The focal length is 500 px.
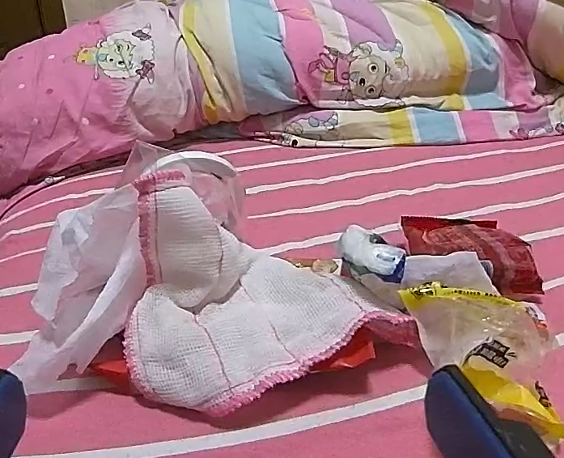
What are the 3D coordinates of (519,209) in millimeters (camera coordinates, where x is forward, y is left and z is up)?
(483, -251, 20)

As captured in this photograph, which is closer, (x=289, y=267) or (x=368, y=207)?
(x=289, y=267)

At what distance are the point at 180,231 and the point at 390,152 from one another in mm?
396

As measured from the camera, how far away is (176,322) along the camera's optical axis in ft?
0.988

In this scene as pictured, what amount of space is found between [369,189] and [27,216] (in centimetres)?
40.3

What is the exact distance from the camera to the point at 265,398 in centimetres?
28.9

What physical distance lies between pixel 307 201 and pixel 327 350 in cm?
26.8

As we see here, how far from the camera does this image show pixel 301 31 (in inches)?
26.49

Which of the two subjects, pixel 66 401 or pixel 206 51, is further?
pixel 206 51

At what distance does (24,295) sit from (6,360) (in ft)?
0.283

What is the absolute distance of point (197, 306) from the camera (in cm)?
32.7

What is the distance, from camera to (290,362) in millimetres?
278

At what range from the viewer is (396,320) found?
0.952 feet

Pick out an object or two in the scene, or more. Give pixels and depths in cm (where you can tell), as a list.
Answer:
- clear yellow wrapper (490, 355)
- rolled striped quilt (386, 66): 66.2 cm
- red wrapper (468, 243)
- small white-blue packet (371, 252): 30.7 cm

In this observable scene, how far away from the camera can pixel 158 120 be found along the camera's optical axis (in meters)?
0.666

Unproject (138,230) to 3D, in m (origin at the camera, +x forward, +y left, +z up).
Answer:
(0.306, 0.090, -0.001)

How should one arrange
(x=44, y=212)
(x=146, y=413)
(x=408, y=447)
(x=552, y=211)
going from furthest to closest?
(x=44, y=212) > (x=552, y=211) > (x=146, y=413) > (x=408, y=447)

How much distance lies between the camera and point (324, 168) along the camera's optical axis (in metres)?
0.600
